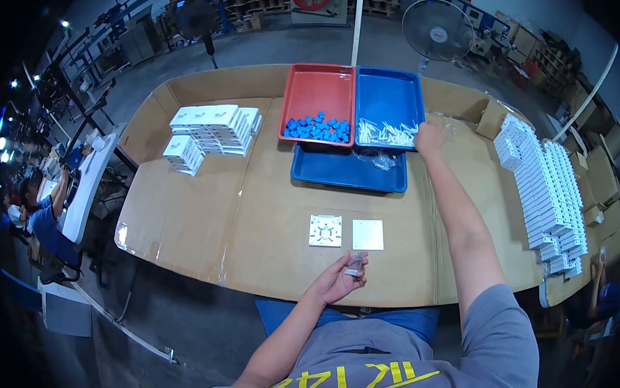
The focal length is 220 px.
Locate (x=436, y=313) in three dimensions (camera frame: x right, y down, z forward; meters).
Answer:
(0.381, 0.366, 0.502)

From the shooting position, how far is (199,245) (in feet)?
1.927

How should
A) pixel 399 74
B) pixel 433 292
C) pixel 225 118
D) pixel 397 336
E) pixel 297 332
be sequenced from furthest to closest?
1. pixel 399 74
2. pixel 225 118
3. pixel 433 292
4. pixel 297 332
5. pixel 397 336

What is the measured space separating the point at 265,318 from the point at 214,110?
650mm

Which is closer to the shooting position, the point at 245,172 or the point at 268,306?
the point at 268,306

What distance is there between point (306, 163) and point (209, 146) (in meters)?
0.360

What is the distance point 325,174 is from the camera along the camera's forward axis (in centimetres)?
65.0

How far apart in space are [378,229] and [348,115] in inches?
14.87

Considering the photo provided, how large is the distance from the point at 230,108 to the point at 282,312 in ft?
2.028

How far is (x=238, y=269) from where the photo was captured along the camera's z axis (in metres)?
0.554

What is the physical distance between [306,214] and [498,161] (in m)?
0.840

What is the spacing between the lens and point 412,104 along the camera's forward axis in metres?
0.657

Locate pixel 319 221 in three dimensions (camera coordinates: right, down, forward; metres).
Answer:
(0.027, 0.078, 0.598)

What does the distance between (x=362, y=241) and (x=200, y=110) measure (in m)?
0.653

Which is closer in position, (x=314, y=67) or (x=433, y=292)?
(x=433, y=292)

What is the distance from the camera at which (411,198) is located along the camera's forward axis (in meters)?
0.617

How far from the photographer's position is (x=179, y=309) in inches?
43.69

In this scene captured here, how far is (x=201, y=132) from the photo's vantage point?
63.6 cm

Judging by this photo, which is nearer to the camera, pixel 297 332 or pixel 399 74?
pixel 297 332

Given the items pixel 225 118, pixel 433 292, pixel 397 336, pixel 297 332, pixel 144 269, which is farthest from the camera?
pixel 144 269

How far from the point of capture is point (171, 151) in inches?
23.71

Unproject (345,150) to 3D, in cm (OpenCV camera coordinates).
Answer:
(11.6, -14.3, 69.4)

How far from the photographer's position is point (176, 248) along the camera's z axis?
1.925ft
